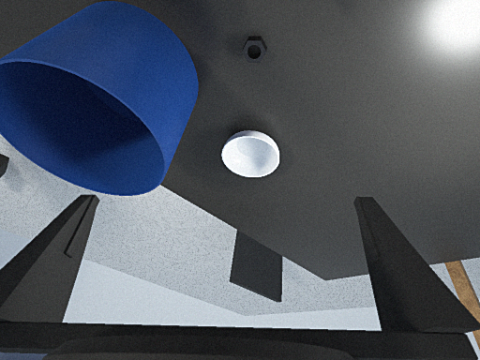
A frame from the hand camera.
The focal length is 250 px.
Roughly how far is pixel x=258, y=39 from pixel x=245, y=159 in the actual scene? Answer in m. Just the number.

0.259

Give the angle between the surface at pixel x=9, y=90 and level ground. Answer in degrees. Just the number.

90

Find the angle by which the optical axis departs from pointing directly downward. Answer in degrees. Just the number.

51

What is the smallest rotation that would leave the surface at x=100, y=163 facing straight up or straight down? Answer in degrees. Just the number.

90

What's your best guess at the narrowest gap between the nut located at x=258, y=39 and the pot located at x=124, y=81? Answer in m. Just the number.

0.089

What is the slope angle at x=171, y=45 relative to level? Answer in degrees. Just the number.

90

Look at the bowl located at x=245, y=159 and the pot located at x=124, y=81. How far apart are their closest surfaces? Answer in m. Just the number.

0.086

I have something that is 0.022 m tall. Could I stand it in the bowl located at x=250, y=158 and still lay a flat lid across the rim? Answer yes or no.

Yes

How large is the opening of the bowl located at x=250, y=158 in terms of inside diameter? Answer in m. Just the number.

0.113

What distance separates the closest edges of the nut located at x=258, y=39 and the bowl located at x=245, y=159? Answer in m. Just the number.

0.128

